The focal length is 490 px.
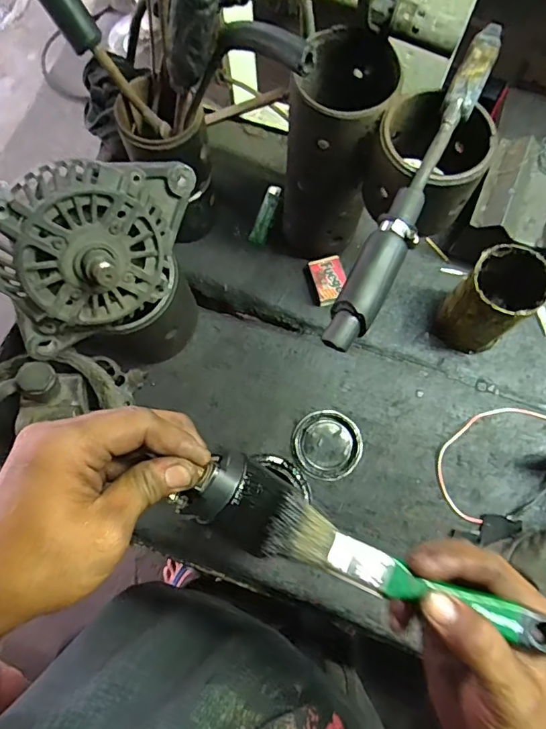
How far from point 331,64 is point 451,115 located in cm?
13.1

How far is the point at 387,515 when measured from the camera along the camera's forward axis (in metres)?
0.525

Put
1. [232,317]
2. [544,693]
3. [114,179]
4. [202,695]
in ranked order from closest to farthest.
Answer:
[544,693]
[202,695]
[114,179]
[232,317]

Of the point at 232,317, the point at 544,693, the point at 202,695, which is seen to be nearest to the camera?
the point at 544,693

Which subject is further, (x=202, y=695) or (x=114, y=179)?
(x=114, y=179)

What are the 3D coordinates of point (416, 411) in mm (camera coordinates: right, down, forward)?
(161, 53, 547)

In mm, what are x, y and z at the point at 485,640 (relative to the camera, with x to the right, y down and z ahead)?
(107, 140, 245)

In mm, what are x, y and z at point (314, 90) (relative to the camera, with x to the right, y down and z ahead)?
(38, -247, 438)

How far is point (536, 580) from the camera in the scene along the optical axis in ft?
1.532

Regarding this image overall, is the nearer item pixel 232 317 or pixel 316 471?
pixel 316 471

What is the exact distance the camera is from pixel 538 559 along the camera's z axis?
0.470m

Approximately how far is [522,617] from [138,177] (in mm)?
390

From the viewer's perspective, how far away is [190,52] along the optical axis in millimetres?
348

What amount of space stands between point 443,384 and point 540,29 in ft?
6.476

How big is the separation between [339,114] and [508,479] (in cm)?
41.2

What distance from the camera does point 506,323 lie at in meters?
0.472

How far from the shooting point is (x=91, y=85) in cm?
59.4

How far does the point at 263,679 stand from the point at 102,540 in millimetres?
229

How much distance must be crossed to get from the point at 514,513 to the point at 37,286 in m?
0.513

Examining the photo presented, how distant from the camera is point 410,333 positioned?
1.862ft

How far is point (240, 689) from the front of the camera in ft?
1.150

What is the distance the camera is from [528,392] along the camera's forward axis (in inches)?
21.74

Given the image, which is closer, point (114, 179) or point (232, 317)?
point (114, 179)
